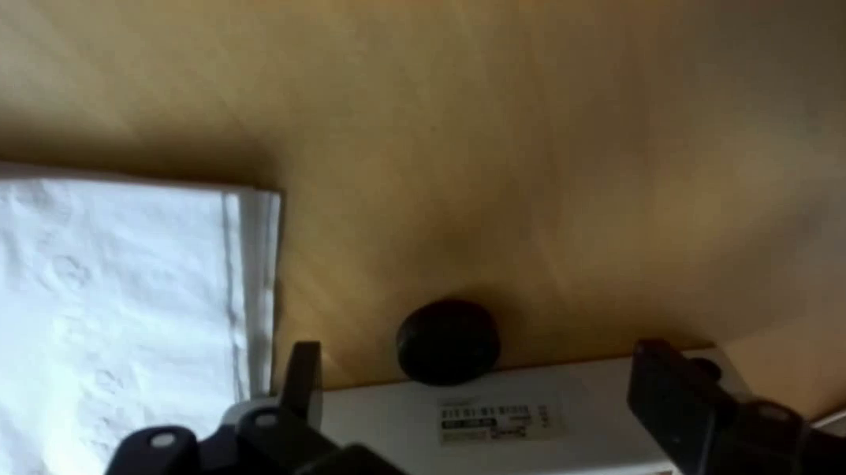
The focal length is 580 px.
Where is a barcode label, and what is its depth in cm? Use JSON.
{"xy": [500, 422], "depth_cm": 17.5}
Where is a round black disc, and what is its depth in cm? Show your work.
Position in the image: (447, 343)
Edge pixels: (397, 355), (497, 330)
Size in the image = √((497 - 397)² + (355 - 330)²) = 103 px
Physical size ≈ 3.0 cm
Depth = focal length × physical size / size in the image = 580 × 3.0 / 103 = 16.9 cm
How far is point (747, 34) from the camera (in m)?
0.116
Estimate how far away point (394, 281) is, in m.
0.159
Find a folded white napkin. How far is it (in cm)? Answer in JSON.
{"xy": [60, 331], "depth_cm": 16.1}
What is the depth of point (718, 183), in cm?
14.0
